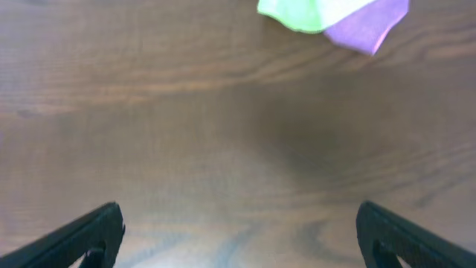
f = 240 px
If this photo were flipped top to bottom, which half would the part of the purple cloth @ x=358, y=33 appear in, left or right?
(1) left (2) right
2

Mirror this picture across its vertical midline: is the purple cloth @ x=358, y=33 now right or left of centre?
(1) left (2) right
1

